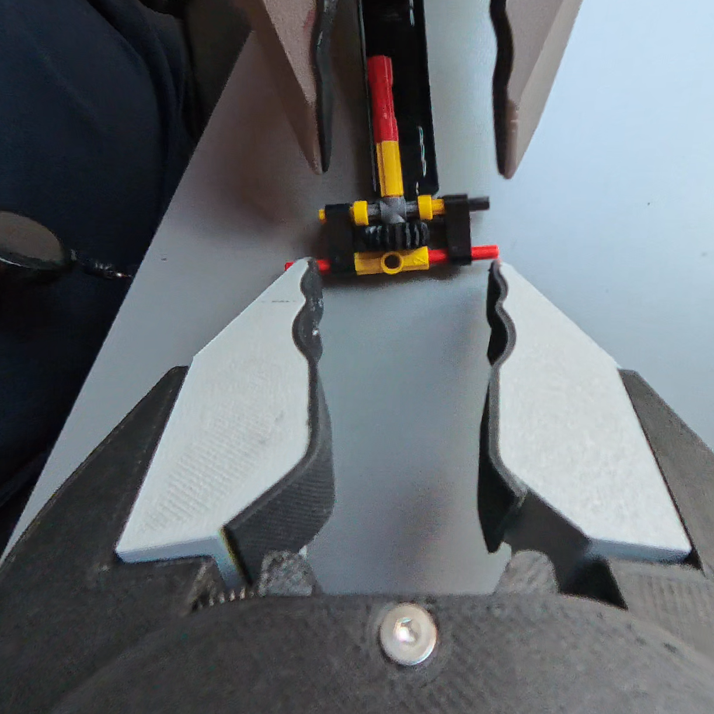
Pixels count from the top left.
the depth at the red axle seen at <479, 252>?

~14.8 centimetres

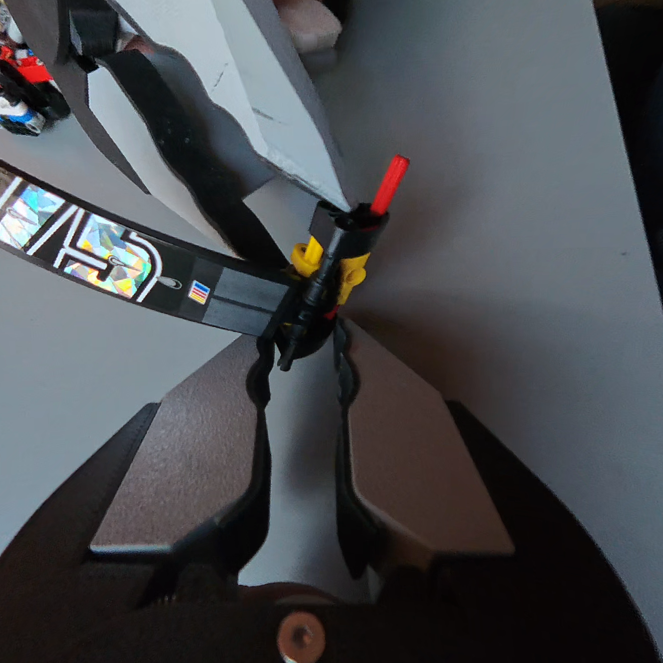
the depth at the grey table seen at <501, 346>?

~14.2 centimetres

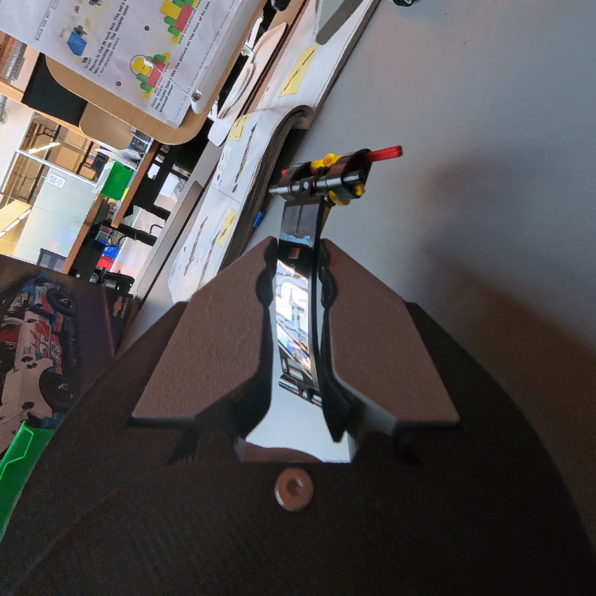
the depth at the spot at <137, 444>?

~6.2 centimetres

